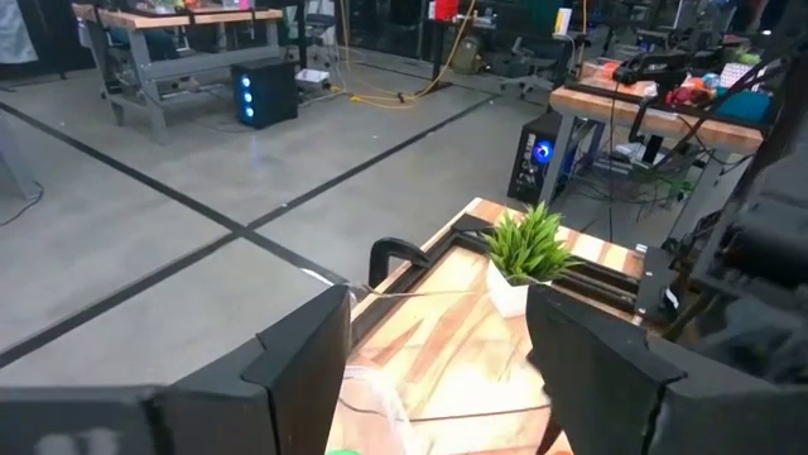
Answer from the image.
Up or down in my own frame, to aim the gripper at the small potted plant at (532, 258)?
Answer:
down
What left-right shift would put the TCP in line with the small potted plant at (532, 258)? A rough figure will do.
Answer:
15 centimetres right
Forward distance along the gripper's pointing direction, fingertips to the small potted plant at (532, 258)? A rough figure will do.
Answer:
39 centimetres
